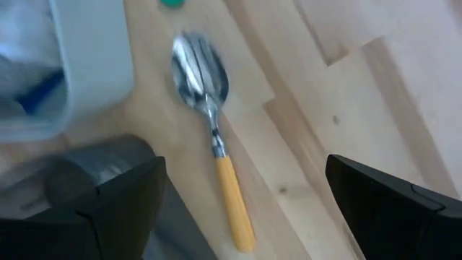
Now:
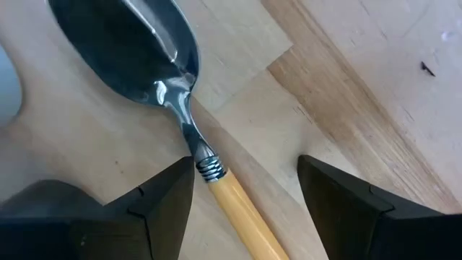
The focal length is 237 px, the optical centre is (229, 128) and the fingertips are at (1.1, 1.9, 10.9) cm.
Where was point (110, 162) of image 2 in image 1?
[164, 136]
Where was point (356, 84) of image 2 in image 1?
[304, 122]
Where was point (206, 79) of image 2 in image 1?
[230, 105]
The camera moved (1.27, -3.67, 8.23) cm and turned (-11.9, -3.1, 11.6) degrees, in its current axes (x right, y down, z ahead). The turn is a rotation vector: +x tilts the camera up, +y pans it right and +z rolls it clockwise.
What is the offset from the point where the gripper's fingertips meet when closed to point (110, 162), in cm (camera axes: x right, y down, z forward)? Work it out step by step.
Same point in image 1: (164, 136)
Lens distortion: small
Without the rotation = (164, 136) rotated by (11.9, 3.1, -11.6) degrees = (175, 99)
Shift in x = 175 - 110 = 65 px
Pixels from centre = 175 - 229 = -54 px
Depth = (focal length * move right - pixels from centre * move ahead) / shift = (237 * 1.27 - (-54) * 8.23) / 65 = (300.99 - (-444.42)) / 65 = 745.41 / 65 = 11.5 cm
Right of the camera = (x - centre x) * depth / focal length = (110 - 229) * 11.5 / 237 = -5.8 cm
Down from the camera = (y - centre y) * depth / focal length = (162 - 128) * 11.5 / 237 = 1.6 cm
Offset = (right, down, depth) - fingertips = (-5.8, 1.6, 11.5) - (1.1, 1.9, 10.9) = (-6.9, -0.3, 0.6) cm
Would closing now pinch that exact spot? no
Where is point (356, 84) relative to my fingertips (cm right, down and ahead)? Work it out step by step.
Same point in image 1: (304, 122)
Lens distortion: small
Without the rotation = (304, 122) rotated by (11.9, 3.1, -11.6) degrees = (313, 54)
Shift in x = 313 - 356 = -43 px
Pixels from centre = 313 - 229 = 84 px
Depth = (focal length * move right - pixels from centre * move ahead) / shift = (237 * 1.27 - 84 * 8.23) / (-43) = (300.99 - 691.32) / (-43) = -390.33 / (-43) = 9.1 cm
Right of the camera = (x - centre x) * depth / focal length = (356 - 229) * 9.1 / 237 = 4.9 cm
Down from the camera = (y - centre y) * depth / focal length = (84 - 128) * 9.1 / 237 = -1.7 cm
Offset = (right, down, depth) - fingertips = (4.9, -1.7, 9.1) - (1.1, 1.9, 10.9) = (3.8, -3.6, -1.8) cm
Would closing now pinch that exact spot? no
